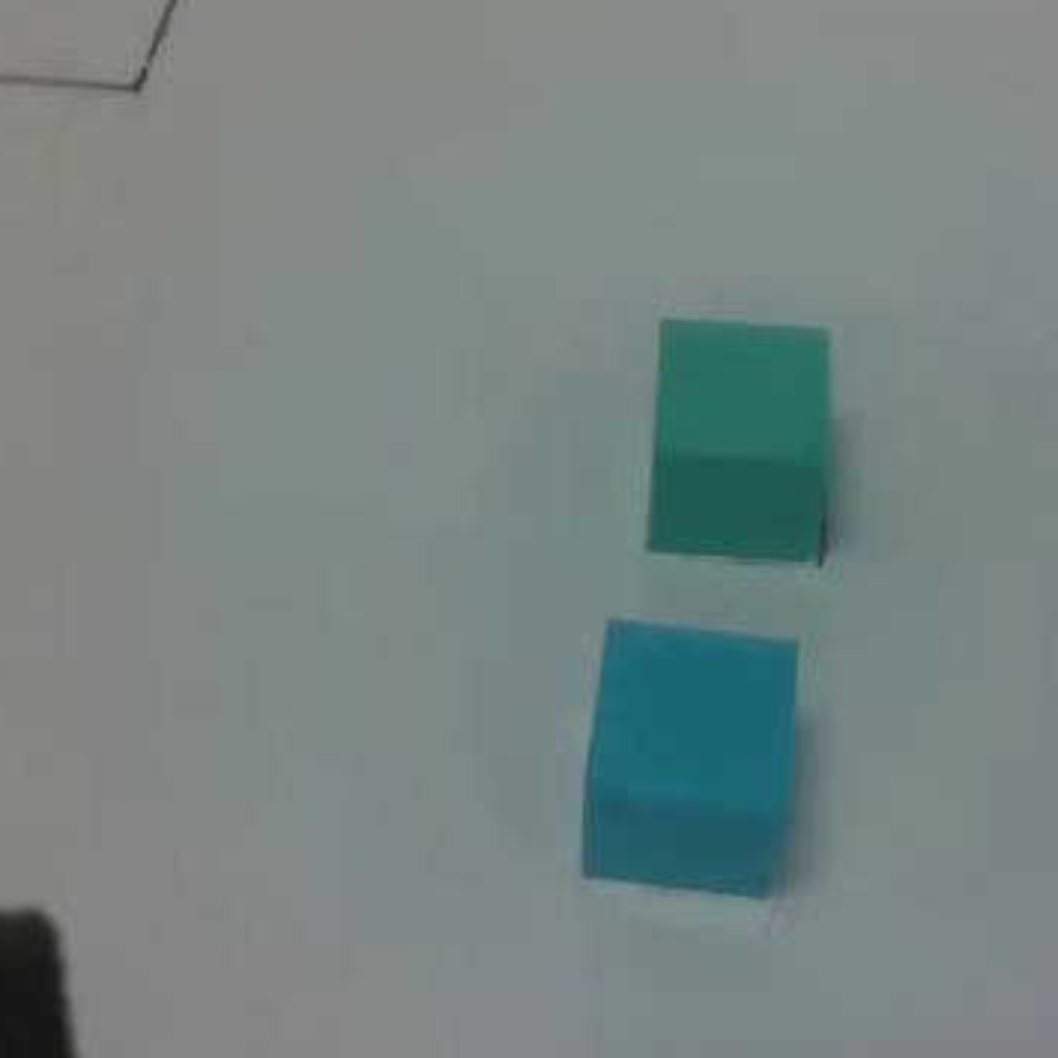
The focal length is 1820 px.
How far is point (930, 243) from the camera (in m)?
0.504
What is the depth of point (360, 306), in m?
0.481
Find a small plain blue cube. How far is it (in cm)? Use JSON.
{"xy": [694, 736], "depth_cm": 36.0}
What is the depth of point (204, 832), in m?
0.384
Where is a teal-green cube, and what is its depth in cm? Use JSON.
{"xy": [739, 467], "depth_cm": 40.9}
